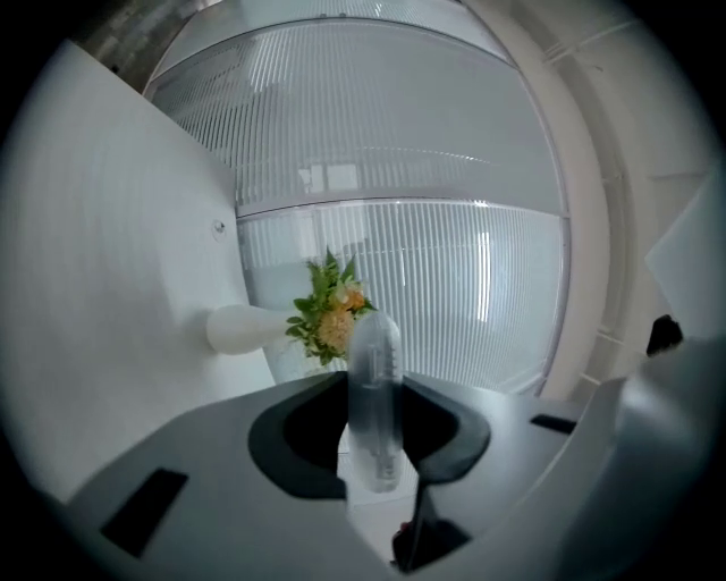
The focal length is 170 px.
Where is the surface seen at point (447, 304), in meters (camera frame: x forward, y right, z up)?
(0.581, 0.299, -0.059)

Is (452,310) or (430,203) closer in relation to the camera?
(430,203)

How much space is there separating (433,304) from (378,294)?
20.9 centimetres

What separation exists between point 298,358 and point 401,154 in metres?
0.710

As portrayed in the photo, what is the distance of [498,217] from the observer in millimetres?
556

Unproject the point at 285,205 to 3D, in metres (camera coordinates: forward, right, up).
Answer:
(0.408, -0.212, 0.221)

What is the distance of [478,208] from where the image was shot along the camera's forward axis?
0.528 metres

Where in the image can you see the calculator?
[373, 386]

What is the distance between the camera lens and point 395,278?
1.696 ft

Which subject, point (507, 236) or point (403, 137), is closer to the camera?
point (403, 137)

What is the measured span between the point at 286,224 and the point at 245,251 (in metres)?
0.153

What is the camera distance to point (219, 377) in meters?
0.301

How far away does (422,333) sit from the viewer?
0.583 metres

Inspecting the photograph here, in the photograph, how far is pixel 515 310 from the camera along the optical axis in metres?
0.688

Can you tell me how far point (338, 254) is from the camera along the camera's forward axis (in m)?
0.465

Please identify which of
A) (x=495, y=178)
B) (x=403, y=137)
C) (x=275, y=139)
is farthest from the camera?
(x=495, y=178)

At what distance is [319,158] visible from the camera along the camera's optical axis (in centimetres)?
39.3

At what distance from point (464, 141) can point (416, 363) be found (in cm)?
86.2
